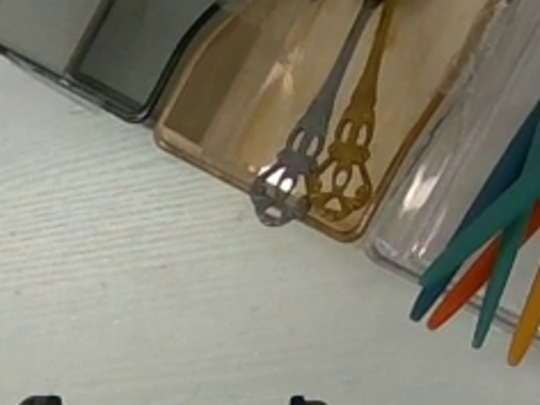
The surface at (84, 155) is 0.0 centimetres above the tabletop.
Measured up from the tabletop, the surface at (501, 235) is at 6.0 centimetres.
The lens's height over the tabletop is 34.7 centimetres.
